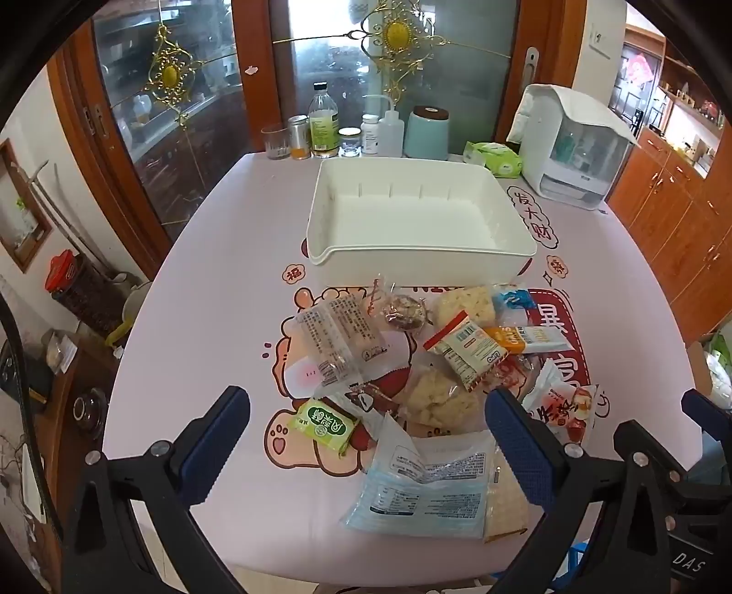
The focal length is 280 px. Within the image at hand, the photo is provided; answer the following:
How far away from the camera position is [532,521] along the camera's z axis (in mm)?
216

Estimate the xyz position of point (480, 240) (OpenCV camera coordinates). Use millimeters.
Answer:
(206, -123, 460)

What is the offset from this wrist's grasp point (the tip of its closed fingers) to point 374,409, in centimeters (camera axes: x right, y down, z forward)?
(1.2, 7.1, 15.6)

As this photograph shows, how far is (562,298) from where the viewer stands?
0.394m

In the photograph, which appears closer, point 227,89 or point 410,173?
point 410,173

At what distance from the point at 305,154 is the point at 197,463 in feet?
2.349

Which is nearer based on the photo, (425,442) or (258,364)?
(425,442)

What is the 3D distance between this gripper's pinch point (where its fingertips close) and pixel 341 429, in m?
0.172

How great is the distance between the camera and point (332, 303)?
1.087 ft

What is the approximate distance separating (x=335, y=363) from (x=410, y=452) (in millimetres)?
121

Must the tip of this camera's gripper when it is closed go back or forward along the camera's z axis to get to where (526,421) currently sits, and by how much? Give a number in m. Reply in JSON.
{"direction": "back", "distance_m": 0.051}

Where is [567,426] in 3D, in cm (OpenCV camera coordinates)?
(23.1, 13.3, 23.8)

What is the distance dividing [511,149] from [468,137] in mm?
128

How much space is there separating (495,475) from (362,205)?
0.481m

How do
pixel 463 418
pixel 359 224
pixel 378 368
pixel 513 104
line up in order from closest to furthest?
pixel 463 418, pixel 378 368, pixel 359 224, pixel 513 104

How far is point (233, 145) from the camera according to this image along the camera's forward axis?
0.702 metres

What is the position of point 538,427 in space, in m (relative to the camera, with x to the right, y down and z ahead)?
(0.058, 0.039, 0.075)

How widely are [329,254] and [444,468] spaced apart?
26.9 cm

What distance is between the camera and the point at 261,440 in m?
0.281

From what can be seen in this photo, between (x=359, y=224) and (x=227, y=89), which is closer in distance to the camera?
(x=359, y=224)

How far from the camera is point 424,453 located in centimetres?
25.7

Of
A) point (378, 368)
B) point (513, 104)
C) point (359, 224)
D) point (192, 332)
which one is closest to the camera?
point (378, 368)

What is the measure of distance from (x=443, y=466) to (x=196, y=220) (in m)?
0.615

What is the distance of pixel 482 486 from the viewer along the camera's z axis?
22.2 centimetres

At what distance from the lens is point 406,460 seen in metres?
0.238

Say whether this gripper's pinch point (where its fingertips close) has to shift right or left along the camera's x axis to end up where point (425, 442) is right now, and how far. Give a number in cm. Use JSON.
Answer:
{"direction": "right", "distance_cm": 6.4}

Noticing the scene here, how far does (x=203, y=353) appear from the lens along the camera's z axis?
33.9cm
